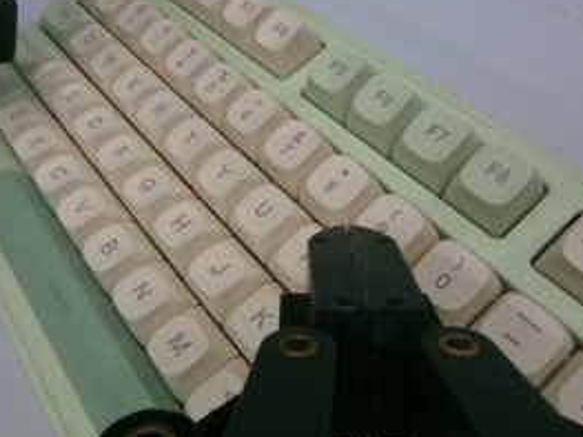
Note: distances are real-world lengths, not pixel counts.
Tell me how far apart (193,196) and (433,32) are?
127 millimetres

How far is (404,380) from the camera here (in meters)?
0.073

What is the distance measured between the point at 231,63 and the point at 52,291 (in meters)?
0.094

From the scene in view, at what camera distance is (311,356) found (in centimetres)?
6.7

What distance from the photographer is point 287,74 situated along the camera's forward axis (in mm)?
160

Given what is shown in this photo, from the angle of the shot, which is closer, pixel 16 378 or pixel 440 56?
pixel 16 378

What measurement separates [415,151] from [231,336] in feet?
0.217

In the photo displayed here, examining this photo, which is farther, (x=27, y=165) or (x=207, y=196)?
(x=27, y=165)

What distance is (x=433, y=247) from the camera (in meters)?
0.111

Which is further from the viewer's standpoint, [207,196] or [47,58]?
[47,58]

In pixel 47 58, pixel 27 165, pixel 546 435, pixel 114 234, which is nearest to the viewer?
pixel 546 435

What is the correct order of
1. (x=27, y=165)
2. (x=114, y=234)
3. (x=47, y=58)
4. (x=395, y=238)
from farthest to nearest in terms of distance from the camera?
1. (x=47, y=58)
2. (x=27, y=165)
3. (x=114, y=234)
4. (x=395, y=238)

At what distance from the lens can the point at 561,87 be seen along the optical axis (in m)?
0.174

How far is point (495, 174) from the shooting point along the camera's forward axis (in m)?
0.115

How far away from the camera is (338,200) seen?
4.92 inches

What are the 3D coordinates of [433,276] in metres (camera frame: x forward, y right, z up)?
(0.108, 0.032, -0.013)

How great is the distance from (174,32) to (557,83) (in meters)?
0.141

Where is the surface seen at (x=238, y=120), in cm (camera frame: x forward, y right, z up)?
(14.8, -1.6, 2.9)

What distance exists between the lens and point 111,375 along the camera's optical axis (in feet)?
0.385

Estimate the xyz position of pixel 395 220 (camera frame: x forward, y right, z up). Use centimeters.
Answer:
(11.7, 2.6, -0.1)

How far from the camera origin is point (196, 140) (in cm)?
15.0

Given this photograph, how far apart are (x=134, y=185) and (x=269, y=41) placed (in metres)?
0.064

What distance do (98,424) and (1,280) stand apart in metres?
0.060
